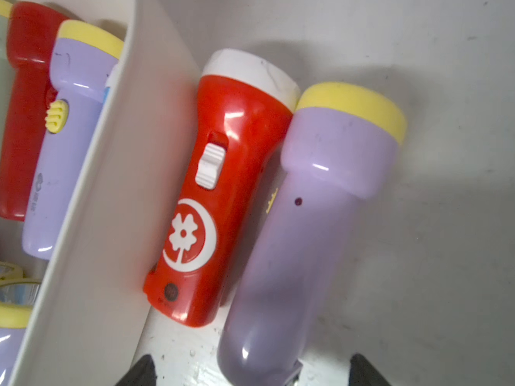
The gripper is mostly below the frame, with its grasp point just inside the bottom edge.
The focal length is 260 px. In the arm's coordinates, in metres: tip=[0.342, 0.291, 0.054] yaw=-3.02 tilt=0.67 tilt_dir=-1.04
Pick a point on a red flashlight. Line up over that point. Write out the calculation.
Red flashlight: at (248, 94)
Where the gripper would land: (260, 360)
Gap right in the picture ≈ -0.001 m
Gap up in the picture ≈ 0.098 m
Picture right, in the arm's axes = (cos(yaw), sin(yaw)) = (cos(-3.02), sin(-3.02)) = (-0.993, -0.121)
Picture up, in the arm's axes = (-sin(yaw), cos(yaw)) = (0.121, -0.993)
Move = gap right × picture right + gap up × picture up = -0.001 × (-0.993, -0.121) + 0.098 × (0.121, -0.993) = (0.013, -0.097) m
Target = tip + move = (0.342, 0.291) + (0.013, -0.097) = (0.355, 0.194) m
Distance to move = √(0.013² + (-0.097)²) = 0.098 m
Lined up before the move (within 0.02 m)? 0.098 ≥ 0.02, so no
